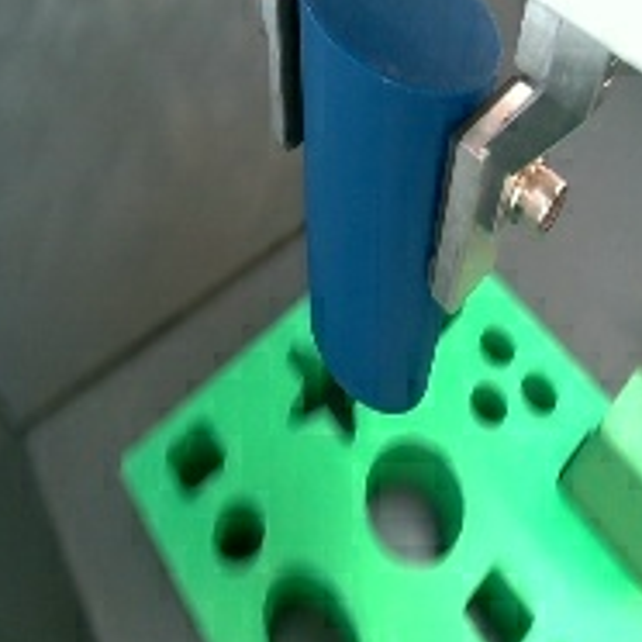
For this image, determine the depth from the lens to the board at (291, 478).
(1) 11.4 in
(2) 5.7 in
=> (1) 11.4 in
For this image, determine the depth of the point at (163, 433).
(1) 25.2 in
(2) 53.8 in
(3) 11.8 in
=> (3) 11.8 in
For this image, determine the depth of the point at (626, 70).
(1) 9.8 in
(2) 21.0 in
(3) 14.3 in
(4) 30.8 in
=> (2) 21.0 in
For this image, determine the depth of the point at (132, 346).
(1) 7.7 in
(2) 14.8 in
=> (2) 14.8 in
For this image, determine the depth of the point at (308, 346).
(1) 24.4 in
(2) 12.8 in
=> (2) 12.8 in
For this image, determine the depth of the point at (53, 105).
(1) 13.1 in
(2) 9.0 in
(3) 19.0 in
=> (1) 13.1 in
